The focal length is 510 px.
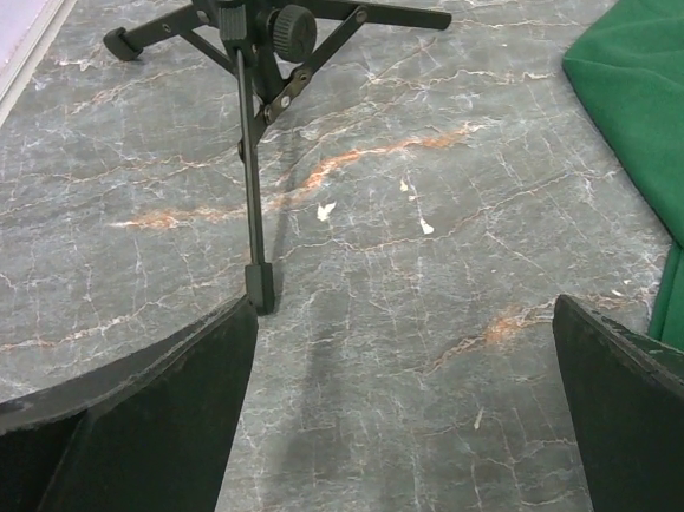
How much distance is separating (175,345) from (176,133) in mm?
189

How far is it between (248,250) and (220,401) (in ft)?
0.386

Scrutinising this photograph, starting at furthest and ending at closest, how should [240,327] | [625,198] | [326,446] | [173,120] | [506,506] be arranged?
[173,120], [625,198], [326,446], [506,506], [240,327]

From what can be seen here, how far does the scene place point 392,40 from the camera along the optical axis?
28.2cm

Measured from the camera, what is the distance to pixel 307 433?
0.196 meters

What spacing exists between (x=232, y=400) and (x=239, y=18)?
14.4 cm

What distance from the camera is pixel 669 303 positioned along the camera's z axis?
0.615ft

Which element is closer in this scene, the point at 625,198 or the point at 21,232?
the point at 625,198

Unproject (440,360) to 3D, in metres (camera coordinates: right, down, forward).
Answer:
(0.039, 0.041, 0.199)

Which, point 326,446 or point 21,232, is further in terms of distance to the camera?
point 21,232

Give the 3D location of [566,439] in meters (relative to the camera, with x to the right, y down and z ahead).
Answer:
(0.082, 0.067, 0.178)

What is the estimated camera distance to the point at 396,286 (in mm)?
216

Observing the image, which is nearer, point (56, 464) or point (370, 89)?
point (56, 464)

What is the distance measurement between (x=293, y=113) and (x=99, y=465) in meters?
0.215

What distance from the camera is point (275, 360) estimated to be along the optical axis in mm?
211

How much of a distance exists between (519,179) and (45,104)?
0.840ft

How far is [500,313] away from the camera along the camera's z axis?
203 mm

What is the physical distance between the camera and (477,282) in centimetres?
21.1

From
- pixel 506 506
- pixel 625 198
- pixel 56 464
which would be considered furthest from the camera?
pixel 625 198

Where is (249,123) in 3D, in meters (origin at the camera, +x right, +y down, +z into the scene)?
(-0.036, -0.053, 0.210)

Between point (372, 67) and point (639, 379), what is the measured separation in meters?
0.228

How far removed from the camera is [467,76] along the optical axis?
0.262 metres

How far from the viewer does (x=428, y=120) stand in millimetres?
252
